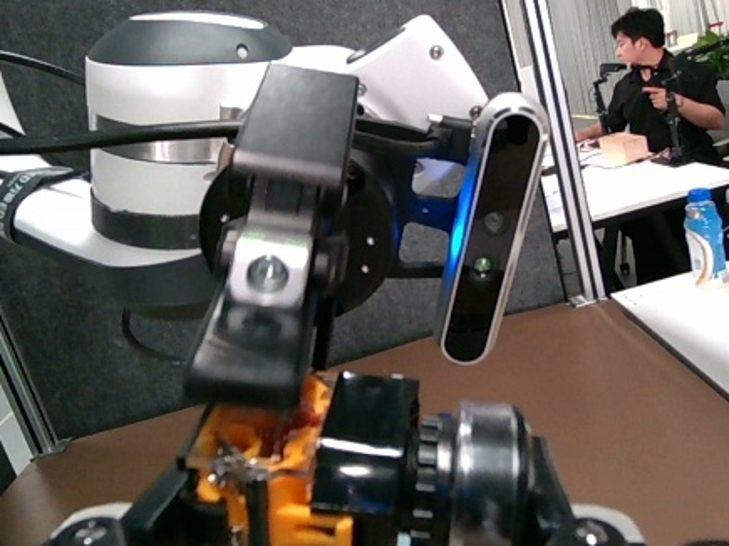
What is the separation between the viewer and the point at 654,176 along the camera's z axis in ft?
7.413

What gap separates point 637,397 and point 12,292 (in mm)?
1194

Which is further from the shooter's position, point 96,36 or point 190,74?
point 96,36

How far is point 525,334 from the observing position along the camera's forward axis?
1274mm

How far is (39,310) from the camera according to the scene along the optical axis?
1.369m

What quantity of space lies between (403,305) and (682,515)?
0.756 m

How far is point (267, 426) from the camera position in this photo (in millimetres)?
129

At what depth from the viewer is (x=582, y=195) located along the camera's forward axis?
1.273 m

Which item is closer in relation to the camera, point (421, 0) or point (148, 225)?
point (148, 225)

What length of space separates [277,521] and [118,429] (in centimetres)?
138.4

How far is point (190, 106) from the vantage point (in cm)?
27.8

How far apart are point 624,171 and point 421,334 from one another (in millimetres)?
1457

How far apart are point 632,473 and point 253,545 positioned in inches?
31.10

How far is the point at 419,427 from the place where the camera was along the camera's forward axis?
13.4 cm

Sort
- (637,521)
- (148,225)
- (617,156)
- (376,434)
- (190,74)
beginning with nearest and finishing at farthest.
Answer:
(376,434) → (190,74) → (148,225) → (637,521) → (617,156)

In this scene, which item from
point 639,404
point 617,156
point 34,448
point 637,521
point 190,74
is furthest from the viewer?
point 617,156

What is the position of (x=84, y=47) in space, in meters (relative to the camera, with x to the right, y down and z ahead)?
(-0.532, -0.431, 1.246)

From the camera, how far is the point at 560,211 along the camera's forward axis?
1.353 meters

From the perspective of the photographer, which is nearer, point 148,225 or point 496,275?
point 496,275

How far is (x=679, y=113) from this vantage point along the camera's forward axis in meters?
2.496

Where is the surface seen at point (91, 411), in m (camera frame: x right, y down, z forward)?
(-0.565, 0.285, 1.412)

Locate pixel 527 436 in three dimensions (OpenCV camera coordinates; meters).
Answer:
(0.034, 0.034, 0.134)

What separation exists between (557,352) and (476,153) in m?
1.026
